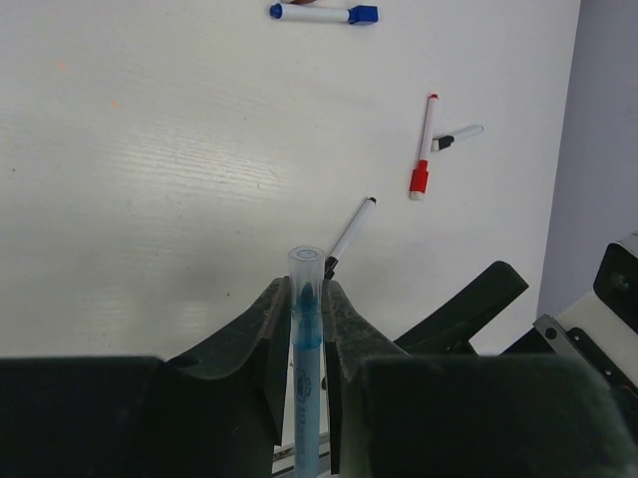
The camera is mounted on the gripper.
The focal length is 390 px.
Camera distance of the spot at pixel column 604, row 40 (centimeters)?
67.5 cm, roughly.

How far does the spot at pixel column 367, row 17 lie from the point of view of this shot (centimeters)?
About 32.1 cm from the camera.

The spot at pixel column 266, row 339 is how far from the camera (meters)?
The camera is 0.088 m from the spot at pixel column 266, row 339.

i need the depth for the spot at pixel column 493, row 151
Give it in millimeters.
Its depth is about 511 mm.

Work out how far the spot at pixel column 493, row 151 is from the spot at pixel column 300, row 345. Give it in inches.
Roughly 18.0 in.

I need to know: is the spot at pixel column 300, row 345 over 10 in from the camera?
No

